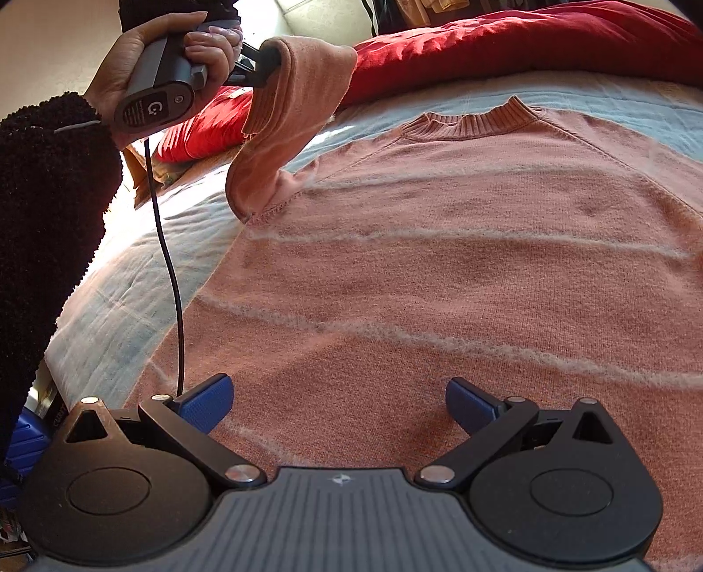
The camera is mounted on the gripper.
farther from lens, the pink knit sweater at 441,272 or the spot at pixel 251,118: the spot at pixel 251,118
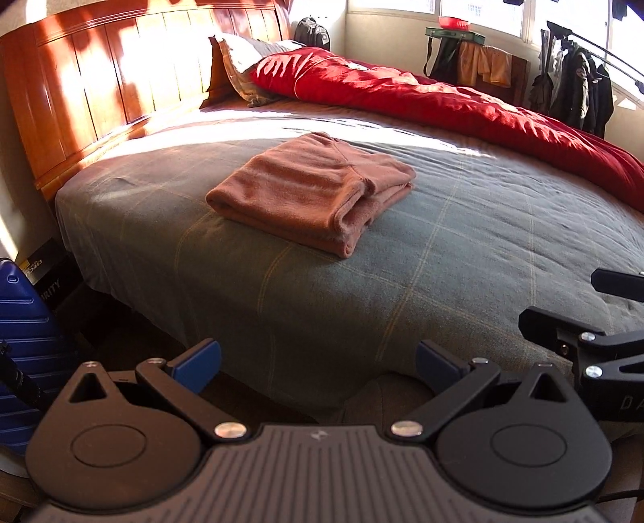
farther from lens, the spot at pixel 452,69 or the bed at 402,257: the spot at pixel 452,69
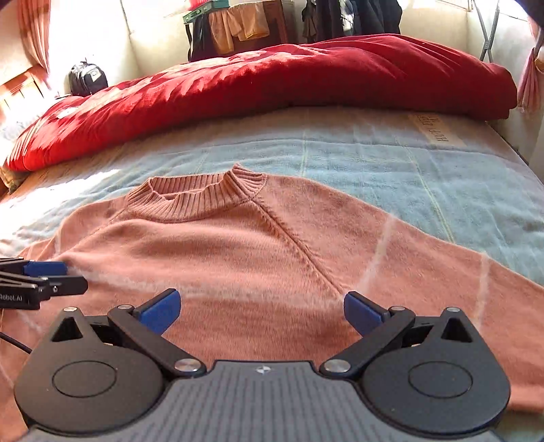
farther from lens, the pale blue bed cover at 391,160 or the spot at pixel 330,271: the pale blue bed cover at 391,160
